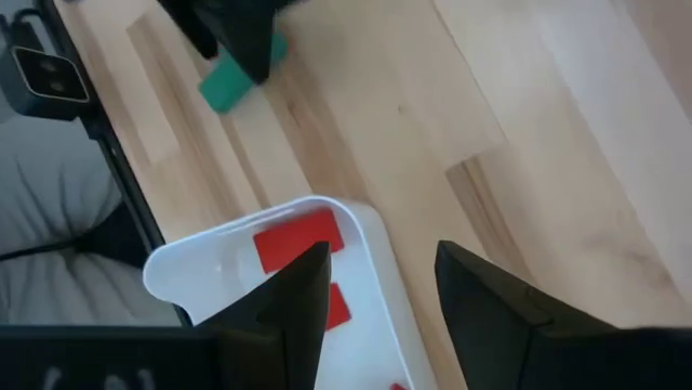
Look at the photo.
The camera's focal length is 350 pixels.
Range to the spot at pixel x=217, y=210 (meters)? 0.276 meters
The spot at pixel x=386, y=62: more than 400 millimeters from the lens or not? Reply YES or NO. NO
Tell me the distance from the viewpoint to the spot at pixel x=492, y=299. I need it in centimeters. 7.1 centimeters
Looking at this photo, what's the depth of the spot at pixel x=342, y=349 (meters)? 0.252 meters
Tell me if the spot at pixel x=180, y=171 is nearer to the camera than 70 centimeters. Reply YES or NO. YES
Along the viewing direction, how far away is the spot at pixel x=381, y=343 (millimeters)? 244 millimeters
